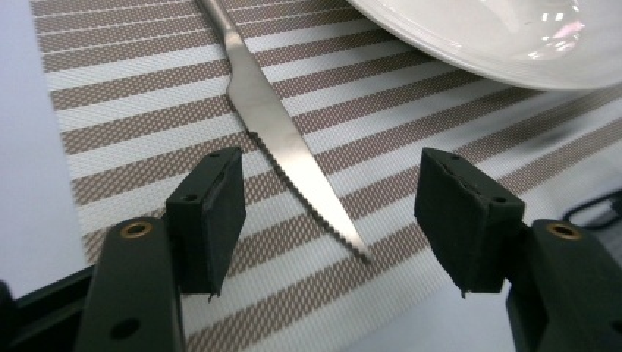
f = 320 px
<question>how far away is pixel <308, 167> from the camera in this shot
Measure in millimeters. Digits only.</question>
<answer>136</answer>
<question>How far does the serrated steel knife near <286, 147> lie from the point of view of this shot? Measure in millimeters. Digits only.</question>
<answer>139</answer>
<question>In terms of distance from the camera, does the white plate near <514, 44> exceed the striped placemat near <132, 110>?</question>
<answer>yes</answer>
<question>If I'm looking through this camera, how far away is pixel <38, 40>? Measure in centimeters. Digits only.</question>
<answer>14.4</answer>
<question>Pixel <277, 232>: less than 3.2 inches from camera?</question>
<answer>no</answer>
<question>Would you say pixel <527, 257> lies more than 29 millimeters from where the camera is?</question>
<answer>yes</answer>
